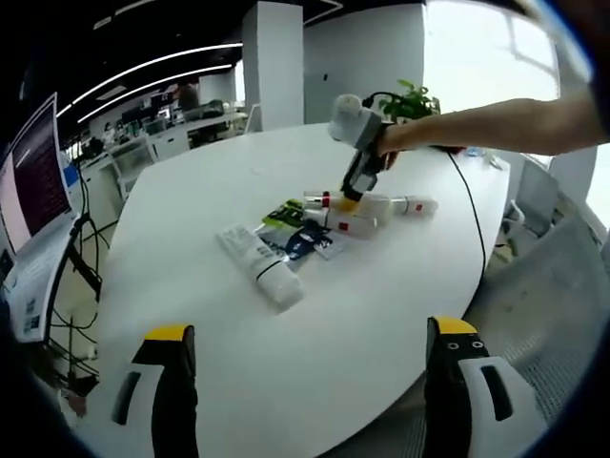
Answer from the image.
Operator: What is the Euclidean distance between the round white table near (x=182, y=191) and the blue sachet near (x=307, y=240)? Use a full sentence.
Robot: Taking depth into account, the round white table near (x=182, y=191) and the blue sachet near (x=307, y=240) are 418 millimeters apart.
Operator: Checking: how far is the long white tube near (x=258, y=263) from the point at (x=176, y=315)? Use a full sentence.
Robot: The real-world distance between the long white tube near (x=258, y=263) and the point at (x=176, y=315) is approximately 138 millimeters.
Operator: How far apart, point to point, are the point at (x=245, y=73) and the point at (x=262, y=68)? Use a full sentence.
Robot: The distance separating the point at (x=245, y=73) and the point at (x=262, y=68) is roughly 451 millimeters.
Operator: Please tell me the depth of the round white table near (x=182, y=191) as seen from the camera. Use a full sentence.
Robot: From the lens, the round white table near (x=182, y=191) is about 488 millimeters away.
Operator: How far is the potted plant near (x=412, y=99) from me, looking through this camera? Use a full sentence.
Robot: The distance between the lens and the potted plant near (x=412, y=99) is 783 millimeters.
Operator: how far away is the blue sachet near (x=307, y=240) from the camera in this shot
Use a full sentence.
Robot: The z-distance from the camera to the blue sachet near (x=307, y=240) is 313 millimeters.
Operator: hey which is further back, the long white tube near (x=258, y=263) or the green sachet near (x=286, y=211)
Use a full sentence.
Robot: Between the green sachet near (x=286, y=211) and the long white tube near (x=258, y=263), the one that lies farther from the camera is the green sachet.
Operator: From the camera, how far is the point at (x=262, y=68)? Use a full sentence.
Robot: The point at (x=262, y=68) is at a depth of 2055 millimeters.
